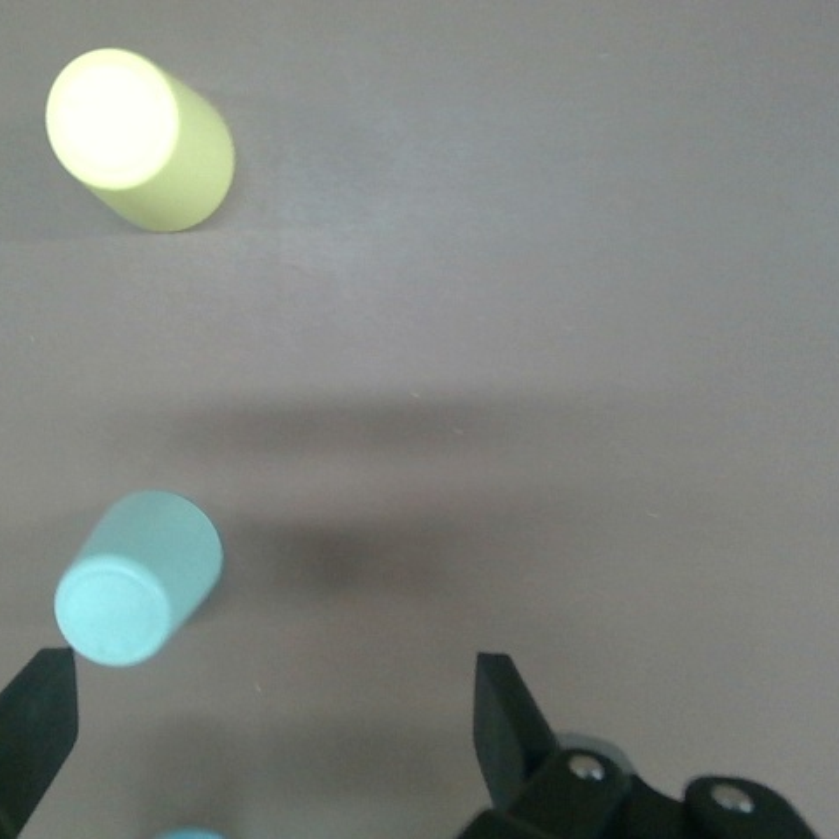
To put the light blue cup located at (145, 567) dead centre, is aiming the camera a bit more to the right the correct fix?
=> no
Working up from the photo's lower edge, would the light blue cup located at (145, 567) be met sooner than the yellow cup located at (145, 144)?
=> yes
